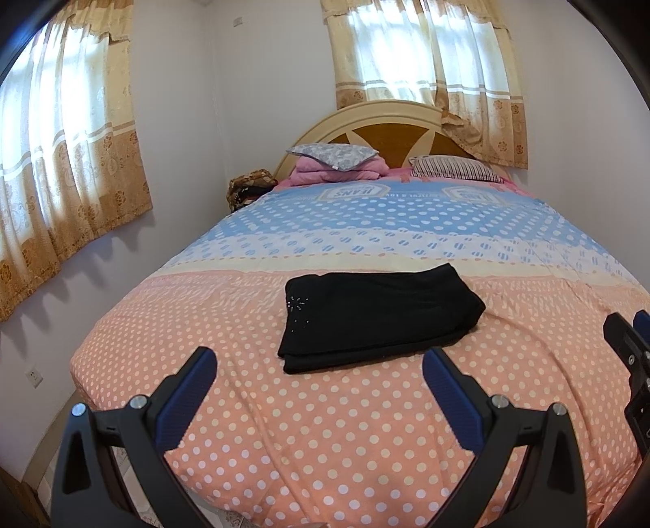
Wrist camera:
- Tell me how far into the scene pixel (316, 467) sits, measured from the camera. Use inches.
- 7.4 inches.
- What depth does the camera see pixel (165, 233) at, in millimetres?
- 1374 millimetres.
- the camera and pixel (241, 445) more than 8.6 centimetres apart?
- Yes.
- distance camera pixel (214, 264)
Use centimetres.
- 59.6 centimetres.
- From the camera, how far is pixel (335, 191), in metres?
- 1.090 metres.
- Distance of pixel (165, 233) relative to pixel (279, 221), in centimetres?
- 101.9 centimetres.
